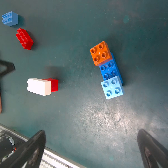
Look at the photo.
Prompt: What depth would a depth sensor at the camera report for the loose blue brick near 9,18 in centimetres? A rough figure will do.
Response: 35 cm

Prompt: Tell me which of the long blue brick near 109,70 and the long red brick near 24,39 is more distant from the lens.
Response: The long red brick

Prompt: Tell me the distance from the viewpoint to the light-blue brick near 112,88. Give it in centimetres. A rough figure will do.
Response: 17 cm

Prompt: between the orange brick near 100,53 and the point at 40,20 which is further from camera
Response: The point at 40,20

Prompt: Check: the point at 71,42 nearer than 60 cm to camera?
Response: Yep

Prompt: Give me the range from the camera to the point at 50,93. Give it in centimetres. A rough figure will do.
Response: 25 cm

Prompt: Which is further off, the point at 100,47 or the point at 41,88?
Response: The point at 41,88

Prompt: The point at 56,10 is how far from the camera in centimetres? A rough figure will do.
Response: 27 cm

